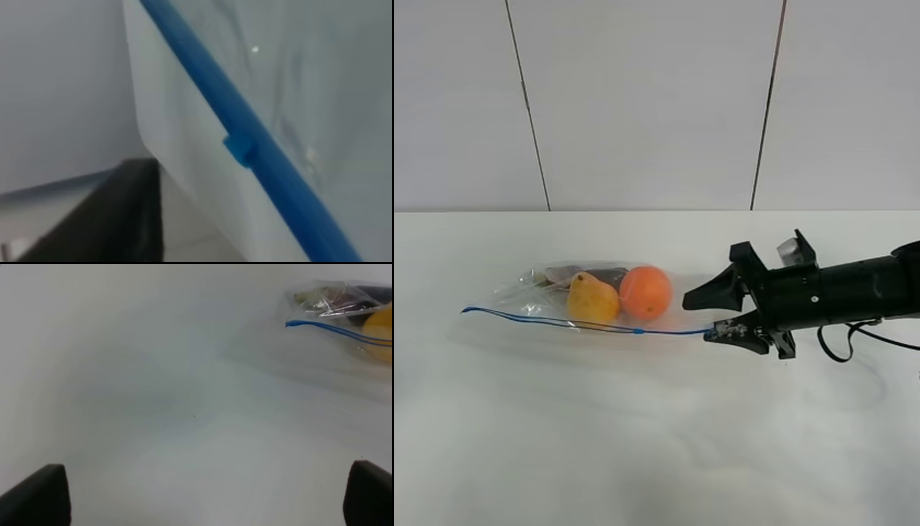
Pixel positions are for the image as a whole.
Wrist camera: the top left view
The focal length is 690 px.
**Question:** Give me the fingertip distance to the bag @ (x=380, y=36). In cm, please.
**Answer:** 16.8

